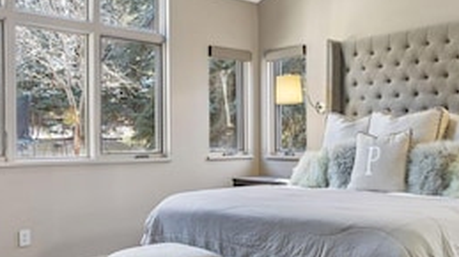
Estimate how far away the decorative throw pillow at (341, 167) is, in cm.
393.0
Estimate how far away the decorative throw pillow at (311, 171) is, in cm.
407.4
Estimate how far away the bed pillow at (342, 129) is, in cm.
443.6
